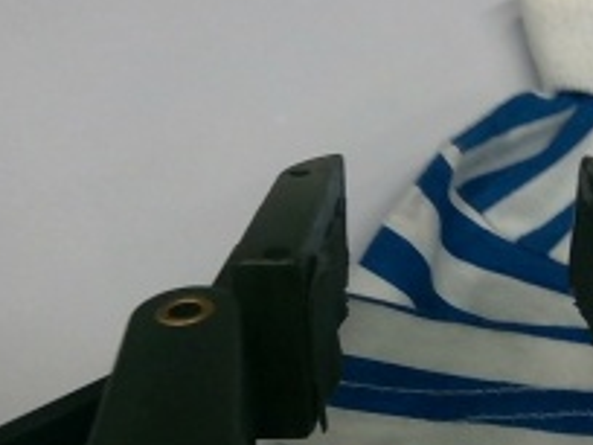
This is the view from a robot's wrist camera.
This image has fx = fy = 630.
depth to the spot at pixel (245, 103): 170 mm.
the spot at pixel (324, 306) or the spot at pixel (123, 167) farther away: The spot at pixel (123, 167).
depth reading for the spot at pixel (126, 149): 169 mm.
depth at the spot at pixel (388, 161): 152 mm.
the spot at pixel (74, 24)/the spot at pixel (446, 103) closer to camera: The spot at pixel (446, 103).
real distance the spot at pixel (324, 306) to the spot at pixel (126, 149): 101 mm.
